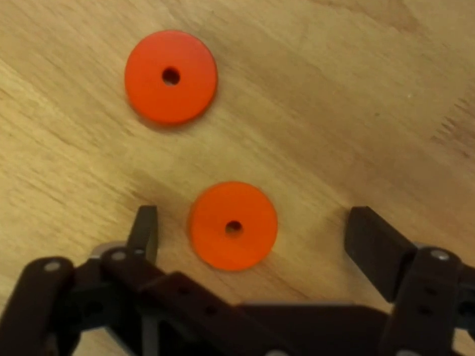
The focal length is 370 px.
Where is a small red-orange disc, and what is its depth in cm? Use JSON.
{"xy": [171, 67], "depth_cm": 14.4}
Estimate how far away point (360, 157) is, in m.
0.160
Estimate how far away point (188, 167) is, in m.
0.157
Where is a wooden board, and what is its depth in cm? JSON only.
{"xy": [14, 161], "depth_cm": 15.4}
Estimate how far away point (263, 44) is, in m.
0.153
